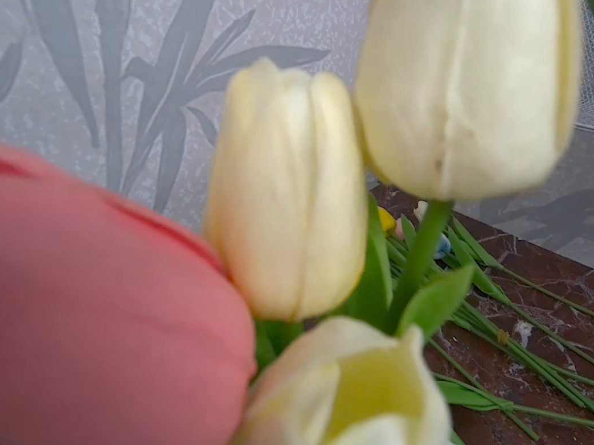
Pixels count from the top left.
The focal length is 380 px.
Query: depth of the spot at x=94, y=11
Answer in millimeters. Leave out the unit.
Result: 372
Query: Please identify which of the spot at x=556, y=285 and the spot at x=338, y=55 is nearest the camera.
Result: spot at x=556, y=285
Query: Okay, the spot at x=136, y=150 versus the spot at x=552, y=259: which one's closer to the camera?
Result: spot at x=136, y=150
